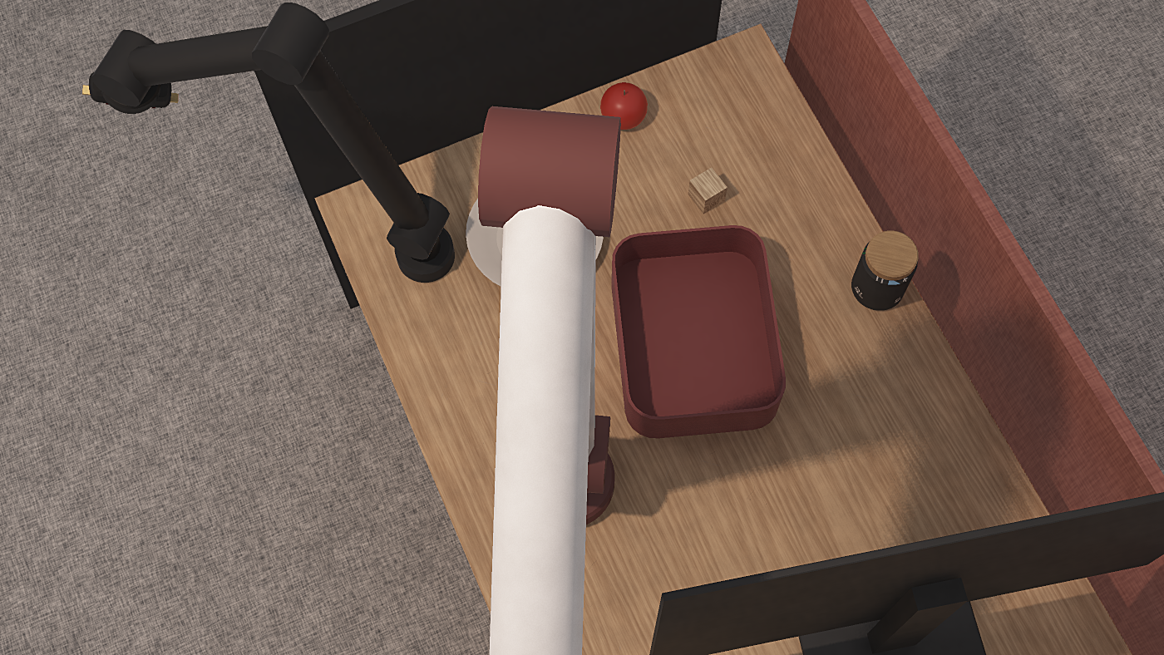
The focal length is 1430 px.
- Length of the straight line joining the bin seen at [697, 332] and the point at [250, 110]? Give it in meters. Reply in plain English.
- Measured in 3D, the distance from the bin seen at [697, 332] to the point at [250, 110] is 1.30 meters.
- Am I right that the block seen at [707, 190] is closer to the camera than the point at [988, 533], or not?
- No.
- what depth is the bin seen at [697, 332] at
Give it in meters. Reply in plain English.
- The estimated depth of the bin seen at [697, 332] from the camera is 1.93 meters.
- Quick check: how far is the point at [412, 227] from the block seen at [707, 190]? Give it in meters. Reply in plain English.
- The point at [412, 227] and the block seen at [707, 190] are 0.41 meters apart.
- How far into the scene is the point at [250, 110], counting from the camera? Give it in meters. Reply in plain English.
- The point at [250, 110] has a depth from the camera of 2.85 meters.
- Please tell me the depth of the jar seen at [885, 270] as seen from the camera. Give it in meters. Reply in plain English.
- As far as I can tell, the jar seen at [885, 270] is 1.85 meters from the camera.
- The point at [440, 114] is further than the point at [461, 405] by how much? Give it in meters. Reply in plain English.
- Along the optical axis, the point at [440, 114] is offset behind the point at [461, 405] by 0.32 meters.
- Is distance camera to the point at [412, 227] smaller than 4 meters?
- Yes.
